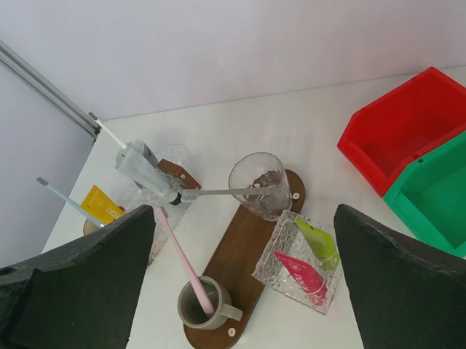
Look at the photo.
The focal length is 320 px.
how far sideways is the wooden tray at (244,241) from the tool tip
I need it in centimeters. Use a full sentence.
The lateral offset of the wooden tray from the gripper fingertips is 0.4 centimetres to the left.
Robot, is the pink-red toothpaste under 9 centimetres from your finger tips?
No
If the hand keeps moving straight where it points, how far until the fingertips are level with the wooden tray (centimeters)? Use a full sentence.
For the fingertips to be even with the wooden tray, the arm must advance 15.1 centimetres.
